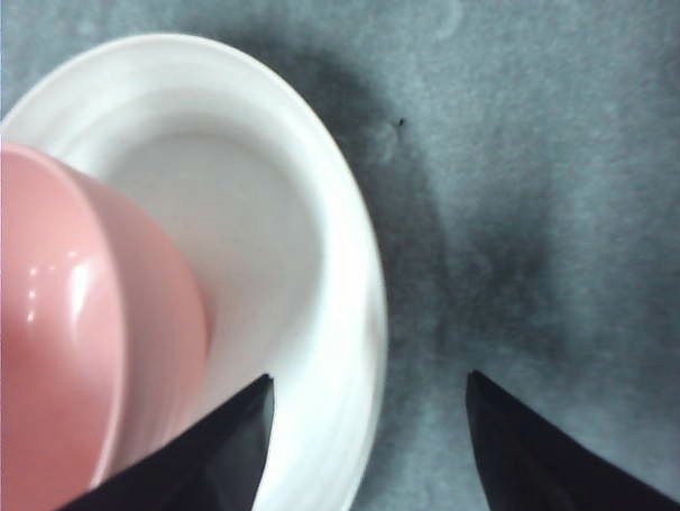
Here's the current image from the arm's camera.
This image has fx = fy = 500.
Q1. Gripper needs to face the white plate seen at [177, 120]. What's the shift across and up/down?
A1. 0.073 m to the left, then 0.055 m up

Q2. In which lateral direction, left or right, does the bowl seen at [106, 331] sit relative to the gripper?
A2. left

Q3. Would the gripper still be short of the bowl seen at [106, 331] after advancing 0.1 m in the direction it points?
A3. no

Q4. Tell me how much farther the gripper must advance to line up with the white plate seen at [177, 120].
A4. 0.096 m

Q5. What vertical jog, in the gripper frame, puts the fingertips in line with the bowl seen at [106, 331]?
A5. 0.022 m down

